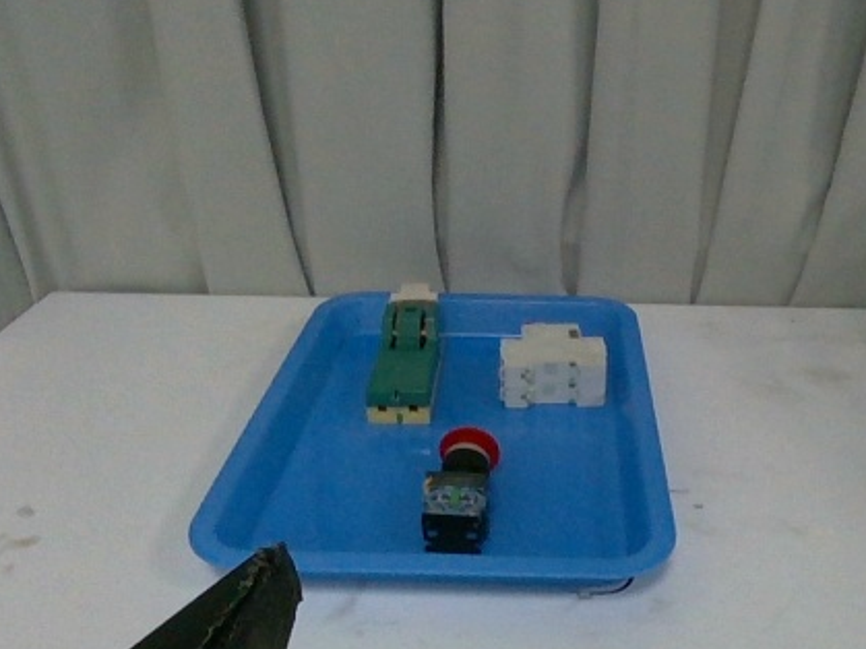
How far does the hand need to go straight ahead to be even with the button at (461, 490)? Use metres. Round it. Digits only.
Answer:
0.30
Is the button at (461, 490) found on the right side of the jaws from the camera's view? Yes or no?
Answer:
No
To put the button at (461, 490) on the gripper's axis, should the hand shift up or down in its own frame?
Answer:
down
